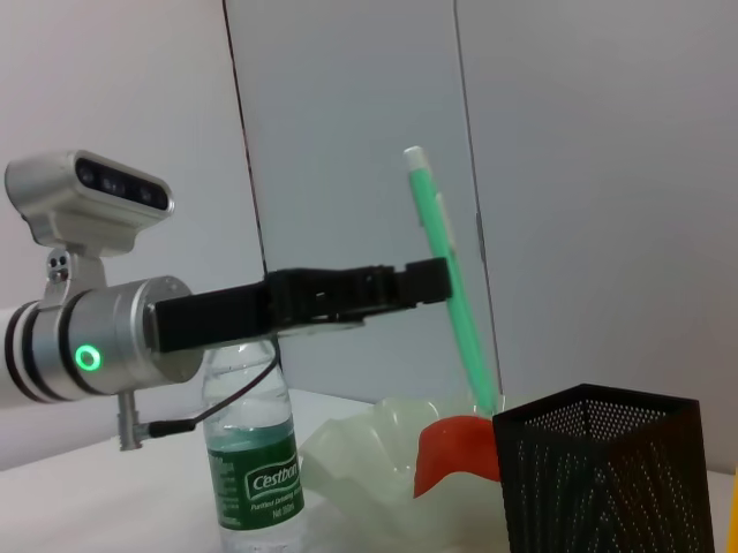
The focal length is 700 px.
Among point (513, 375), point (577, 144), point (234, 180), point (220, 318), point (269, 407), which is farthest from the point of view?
point (234, 180)

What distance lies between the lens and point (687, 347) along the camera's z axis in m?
0.53

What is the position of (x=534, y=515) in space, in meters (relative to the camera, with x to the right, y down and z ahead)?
(0.077, 0.116, 0.343)

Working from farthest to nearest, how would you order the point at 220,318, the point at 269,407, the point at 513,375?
the point at 513,375 → the point at 269,407 → the point at 220,318

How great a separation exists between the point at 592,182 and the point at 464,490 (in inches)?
11.03

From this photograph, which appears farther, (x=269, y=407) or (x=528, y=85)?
(x=528, y=85)

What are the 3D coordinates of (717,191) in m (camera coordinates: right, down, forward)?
(0.237, -0.060, 0.490)

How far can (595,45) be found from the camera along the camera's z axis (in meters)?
0.54

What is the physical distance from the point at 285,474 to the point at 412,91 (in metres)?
0.41

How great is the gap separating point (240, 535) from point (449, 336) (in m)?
0.33

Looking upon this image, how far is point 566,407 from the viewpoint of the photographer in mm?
389

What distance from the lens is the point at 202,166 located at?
0.94 m

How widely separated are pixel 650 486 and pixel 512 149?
0.37 m

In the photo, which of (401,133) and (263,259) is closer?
(401,133)

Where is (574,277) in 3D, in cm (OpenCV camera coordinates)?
(16.7, -0.1, 59.3)

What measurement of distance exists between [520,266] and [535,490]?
12.77 inches

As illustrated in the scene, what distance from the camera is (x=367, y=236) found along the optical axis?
80.2cm

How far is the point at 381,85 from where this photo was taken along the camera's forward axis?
74.2 cm

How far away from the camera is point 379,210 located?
0.78 m

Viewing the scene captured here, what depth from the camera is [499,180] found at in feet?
2.10

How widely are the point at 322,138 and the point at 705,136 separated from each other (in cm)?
46.0

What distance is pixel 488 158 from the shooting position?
0.65m

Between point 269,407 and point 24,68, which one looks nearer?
point 269,407
